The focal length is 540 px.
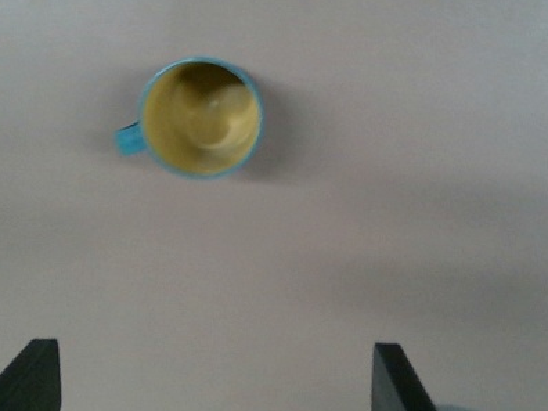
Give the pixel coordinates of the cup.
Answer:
[201,116]

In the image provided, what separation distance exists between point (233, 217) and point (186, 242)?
1.88 inches

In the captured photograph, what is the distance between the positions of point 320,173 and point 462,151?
121 mm

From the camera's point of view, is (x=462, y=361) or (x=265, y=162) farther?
(x=462, y=361)

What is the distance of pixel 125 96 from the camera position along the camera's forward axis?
440 millimetres

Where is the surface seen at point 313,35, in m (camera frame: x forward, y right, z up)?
(0.427, 0.032, 0.139)

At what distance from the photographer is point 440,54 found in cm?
43.2

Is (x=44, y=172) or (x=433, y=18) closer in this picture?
(x=433, y=18)

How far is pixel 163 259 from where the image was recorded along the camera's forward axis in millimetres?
478

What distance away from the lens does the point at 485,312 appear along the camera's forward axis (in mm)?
492

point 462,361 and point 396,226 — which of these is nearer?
point 396,226

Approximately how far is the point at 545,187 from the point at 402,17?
19.1 centimetres

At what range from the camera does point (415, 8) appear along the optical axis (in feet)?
1.385

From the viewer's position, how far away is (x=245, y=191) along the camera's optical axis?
1.517ft

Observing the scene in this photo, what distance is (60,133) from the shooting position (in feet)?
1.470

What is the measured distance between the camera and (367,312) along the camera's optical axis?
0.492 meters

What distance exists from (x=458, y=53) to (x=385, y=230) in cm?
16.0

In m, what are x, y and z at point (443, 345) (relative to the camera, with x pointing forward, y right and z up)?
(0.501, 0.153, -0.126)
